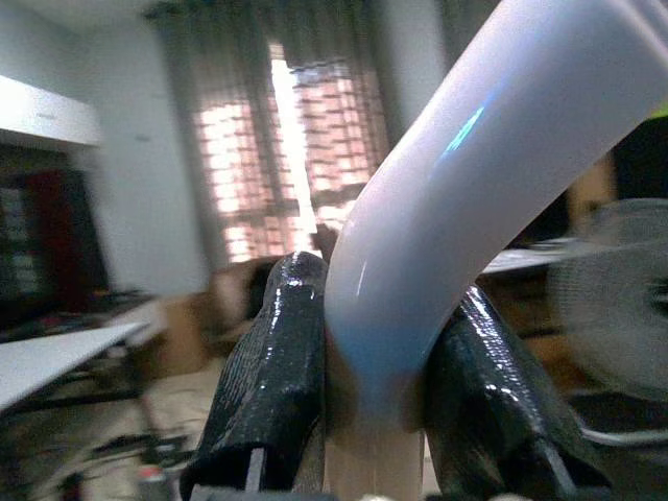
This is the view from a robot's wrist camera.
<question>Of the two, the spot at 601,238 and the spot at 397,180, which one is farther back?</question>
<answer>spot at 601,238</answer>
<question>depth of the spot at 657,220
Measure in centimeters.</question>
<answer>89.7</answer>
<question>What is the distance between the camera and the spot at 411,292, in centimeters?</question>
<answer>6.2</answer>
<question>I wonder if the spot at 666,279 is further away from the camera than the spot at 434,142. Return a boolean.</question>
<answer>True</answer>
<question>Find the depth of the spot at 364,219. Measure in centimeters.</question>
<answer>6.7</answer>
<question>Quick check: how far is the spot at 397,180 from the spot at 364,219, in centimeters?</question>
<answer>0.8</answer>
